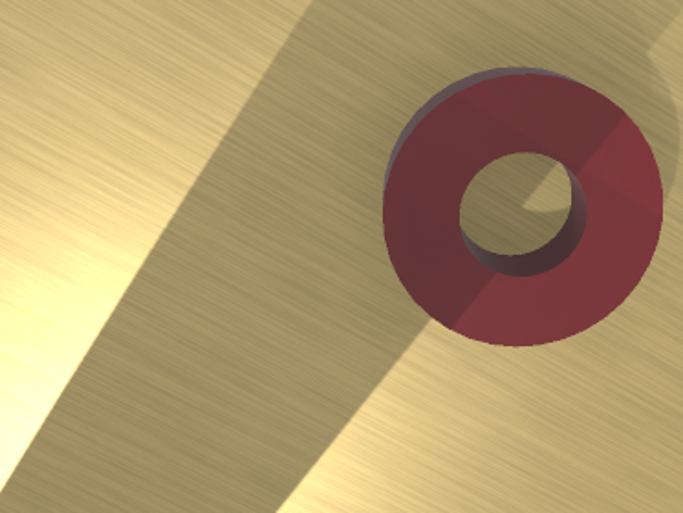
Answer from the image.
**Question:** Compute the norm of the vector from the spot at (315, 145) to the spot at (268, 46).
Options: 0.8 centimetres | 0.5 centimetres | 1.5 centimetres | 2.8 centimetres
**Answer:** 2.8 centimetres

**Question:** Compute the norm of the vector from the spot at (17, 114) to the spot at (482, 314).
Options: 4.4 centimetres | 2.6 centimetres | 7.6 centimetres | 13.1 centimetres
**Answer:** 13.1 centimetres

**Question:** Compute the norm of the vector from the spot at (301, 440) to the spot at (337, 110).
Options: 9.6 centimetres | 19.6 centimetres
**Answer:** 9.6 centimetres

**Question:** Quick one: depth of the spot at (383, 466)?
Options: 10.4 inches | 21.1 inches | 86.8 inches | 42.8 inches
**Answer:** 10.4 inches

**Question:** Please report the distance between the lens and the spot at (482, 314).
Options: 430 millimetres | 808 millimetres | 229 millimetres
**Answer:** 229 millimetres

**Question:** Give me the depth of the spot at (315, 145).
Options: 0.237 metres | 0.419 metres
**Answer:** 0.237 metres

